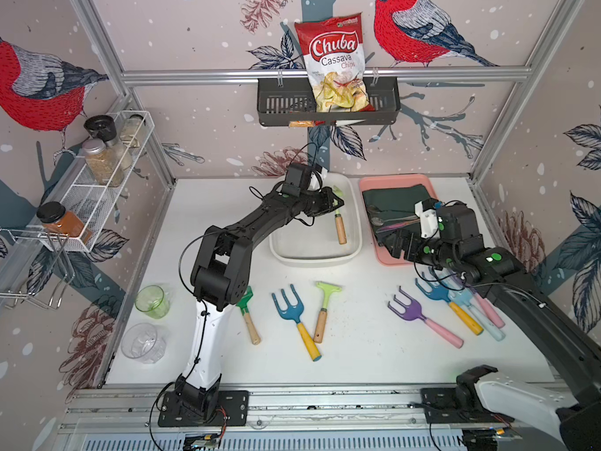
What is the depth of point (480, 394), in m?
0.632
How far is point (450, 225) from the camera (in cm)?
60.1
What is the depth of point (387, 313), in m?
0.892
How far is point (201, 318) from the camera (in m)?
0.603
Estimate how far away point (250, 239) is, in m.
0.605
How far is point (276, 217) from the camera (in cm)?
70.7
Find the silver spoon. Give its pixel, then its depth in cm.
(377, 221), 106.9 cm
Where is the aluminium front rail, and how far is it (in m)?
(272, 410), 0.757 m
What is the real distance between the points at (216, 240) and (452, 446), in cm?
68.1
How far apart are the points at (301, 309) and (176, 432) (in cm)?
39.7
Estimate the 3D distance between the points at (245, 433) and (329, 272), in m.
0.447
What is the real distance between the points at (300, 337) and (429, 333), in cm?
34.4
